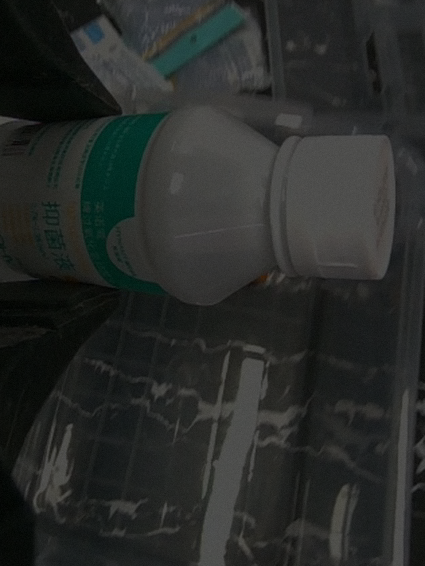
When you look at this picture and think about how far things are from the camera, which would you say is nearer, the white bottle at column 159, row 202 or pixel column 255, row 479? The white bottle at column 159, row 202
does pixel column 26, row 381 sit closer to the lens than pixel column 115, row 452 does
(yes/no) Yes
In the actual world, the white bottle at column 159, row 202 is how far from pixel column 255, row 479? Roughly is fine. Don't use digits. Two hundred forty-one millimetres
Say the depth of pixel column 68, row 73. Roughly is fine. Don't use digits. Ninety-four millimetres
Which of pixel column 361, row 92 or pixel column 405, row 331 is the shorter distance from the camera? Pixel column 405, row 331
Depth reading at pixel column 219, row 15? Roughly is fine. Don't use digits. Three hundred fifty-four millimetres
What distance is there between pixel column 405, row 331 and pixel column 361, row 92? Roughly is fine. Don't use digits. Two hundred twenty-four millimetres
